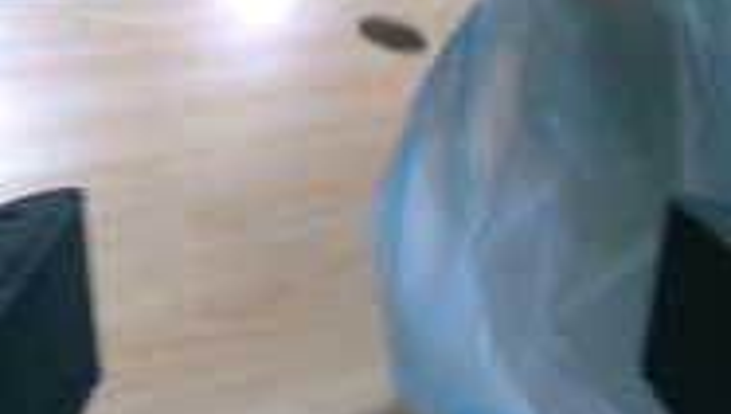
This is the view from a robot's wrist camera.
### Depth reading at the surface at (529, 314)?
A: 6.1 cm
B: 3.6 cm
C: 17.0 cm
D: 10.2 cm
C

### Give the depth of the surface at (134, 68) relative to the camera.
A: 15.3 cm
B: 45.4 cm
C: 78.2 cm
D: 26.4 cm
B

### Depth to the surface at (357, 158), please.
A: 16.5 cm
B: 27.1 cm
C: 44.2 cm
C

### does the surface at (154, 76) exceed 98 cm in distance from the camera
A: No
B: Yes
A

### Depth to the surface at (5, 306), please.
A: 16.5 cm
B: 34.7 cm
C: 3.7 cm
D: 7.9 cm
D

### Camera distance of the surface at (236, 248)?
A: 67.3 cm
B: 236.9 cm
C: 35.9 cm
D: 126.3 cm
C

